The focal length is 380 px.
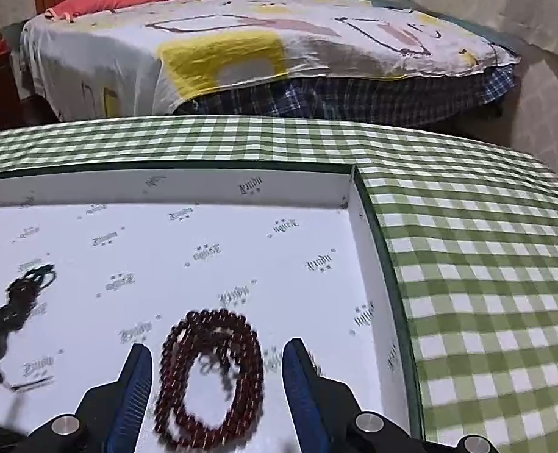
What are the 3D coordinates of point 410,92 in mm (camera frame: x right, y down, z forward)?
(340, -340, 870)

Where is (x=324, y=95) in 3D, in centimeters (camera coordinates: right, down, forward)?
(9.1, -24.8, 68.0)

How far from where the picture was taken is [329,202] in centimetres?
28.7

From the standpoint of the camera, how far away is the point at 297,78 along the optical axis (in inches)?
24.51

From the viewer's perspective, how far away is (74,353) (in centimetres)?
17.3

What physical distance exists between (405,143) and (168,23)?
57.8 cm

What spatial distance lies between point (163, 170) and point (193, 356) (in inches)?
6.06

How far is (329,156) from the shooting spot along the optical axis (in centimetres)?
39.5

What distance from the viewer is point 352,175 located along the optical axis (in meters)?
0.274

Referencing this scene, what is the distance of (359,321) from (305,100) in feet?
1.700

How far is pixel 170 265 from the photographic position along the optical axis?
0.762 ft

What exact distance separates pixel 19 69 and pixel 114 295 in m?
2.410

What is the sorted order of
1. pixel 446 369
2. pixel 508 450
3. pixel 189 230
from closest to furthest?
pixel 508 450
pixel 446 369
pixel 189 230

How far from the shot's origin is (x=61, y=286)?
0.693ft

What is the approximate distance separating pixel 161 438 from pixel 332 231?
178 mm

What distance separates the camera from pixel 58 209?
278 millimetres

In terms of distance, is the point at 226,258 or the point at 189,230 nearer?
the point at 226,258

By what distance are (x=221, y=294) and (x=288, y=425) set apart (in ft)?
0.292

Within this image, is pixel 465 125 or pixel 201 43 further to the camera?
pixel 465 125

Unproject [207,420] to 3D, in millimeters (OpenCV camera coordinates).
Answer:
(-31, 88, 152)

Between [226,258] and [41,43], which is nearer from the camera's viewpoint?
[226,258]

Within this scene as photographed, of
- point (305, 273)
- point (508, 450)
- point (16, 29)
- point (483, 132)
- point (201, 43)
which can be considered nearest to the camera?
point (508, 450)

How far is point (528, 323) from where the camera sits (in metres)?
0.208
